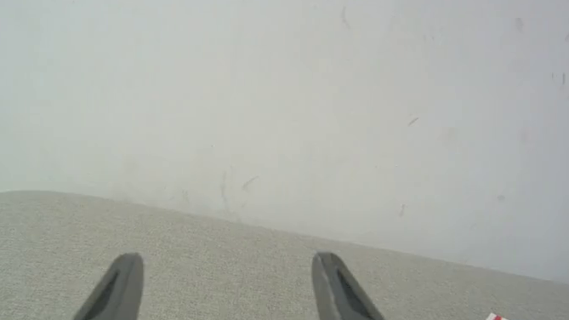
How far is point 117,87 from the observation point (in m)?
0.59

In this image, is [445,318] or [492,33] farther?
[492,33]

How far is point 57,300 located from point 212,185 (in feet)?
1.15

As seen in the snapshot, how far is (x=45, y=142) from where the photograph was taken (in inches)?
24.55

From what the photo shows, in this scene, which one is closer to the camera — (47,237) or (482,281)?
(47,237)

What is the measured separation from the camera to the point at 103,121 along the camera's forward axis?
0.61 meters

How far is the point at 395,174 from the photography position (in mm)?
620

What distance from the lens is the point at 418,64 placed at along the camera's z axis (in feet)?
1.85

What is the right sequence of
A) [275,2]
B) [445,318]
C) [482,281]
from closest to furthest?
[445,318] < [482,281] < [275,2]

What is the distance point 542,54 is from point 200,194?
490 mm

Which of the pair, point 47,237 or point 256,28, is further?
point 256,28

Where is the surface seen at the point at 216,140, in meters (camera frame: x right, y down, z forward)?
(-0.100, -0.028, 0.612)

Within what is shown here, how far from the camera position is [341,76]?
0.57 meters

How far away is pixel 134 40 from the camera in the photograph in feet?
1.86

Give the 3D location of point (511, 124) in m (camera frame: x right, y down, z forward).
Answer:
(0.297, -0.045, 0.588)

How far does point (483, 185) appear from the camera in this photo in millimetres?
620

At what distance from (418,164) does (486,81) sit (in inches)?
5.26

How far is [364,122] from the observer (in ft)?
1.96

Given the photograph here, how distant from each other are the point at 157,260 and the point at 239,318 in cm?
10.5

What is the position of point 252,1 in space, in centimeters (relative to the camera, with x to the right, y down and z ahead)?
(-4.2, -19.7, 54.5)

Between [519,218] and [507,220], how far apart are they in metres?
0.02

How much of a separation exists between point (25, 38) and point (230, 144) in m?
0.32

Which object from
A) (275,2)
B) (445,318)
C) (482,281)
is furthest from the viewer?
(275,2)
